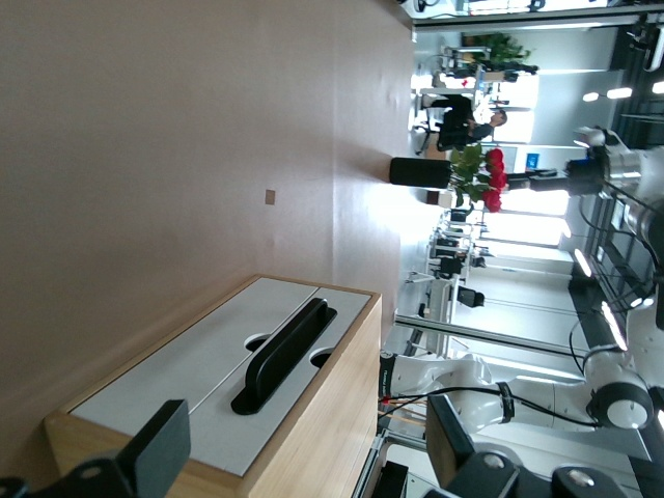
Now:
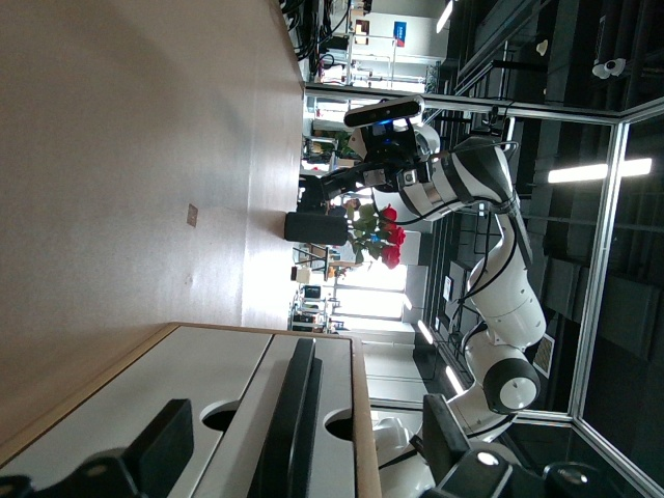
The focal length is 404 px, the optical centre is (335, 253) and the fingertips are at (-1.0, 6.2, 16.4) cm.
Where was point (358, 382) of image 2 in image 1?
[351, 330]
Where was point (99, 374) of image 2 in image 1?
[200, 311]
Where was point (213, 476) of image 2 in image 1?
[234, 375]
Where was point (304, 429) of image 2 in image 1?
[282, 357]
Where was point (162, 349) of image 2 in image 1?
[242, 295]
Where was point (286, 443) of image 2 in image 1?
[259, 363]
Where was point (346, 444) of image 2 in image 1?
[314, 369]
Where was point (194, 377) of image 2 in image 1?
[252, 316]
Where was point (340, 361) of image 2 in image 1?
[352, 313]
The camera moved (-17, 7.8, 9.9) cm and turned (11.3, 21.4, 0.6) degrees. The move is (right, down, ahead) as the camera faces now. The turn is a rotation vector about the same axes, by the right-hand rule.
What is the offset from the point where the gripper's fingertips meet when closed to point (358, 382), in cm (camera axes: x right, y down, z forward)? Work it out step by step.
Same point in image 1: (351, 330)
Lens distortion: small
Without the rotation = (351, 330) rotated by (-11.3, -21.4, -0.6) degrees = (192, 426)
Shift in x = 192 - 358 = -166 px
Pixels from centre = 192 - 335 = -143 px
Depth = (focal length * move right - pixels from centre * move ahead) / shift = (404 * (-17) - (-143) * 9.9) / (-166) = (-6868 - (-1415.7)) / (-166) = -5452.3 / (-166) = 32.8 cm
Right of the camera = (x - centre x) * depth / focal length = (358 - 335) * 32.8 / 404 = 1.9 cm
Down from the camera = (y - centre y) * depth / focal length = (382 - 253) * 32.8 / 404 = 10.5 cm
Offset = (right, down, depth) - fingertips = (1.9, 10.5, 32.8) - (-1.0, 6.2, 16.4) = (2.9, 4.3, 16.4) cm
Between the fingers? no
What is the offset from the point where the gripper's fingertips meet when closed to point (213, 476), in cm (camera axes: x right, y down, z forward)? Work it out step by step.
Same point in image 1: (234, 375)
Lens distortion: small
Without the rotation = (234, 375) rotated by (-11.3, -21.4, -0.6) degrees = (28, 508)
Shift in x = 28 - 213 = -185 px
Pixels from centre = 28 - 335 = -307 px
Depth = (focal length * move right - pixels from centre * move ahead) / shift = (404 * (-17) - (-307) * 9.9) / (-185) = (-6868 - (-3039.3)) / (-185) = -3828.7 / (-185) = 20.7 cm
Right of the camera ≈ -6.3 cm
Down from the camera ≈ 11.6 cm
Offset = (right, down, depth) - fingertips = (-6.3, 11.6, 20.7) - (-1.0, 6.2, 16.4) = (-5.3, 5.4, 4.3) cm
Between the fingers? no
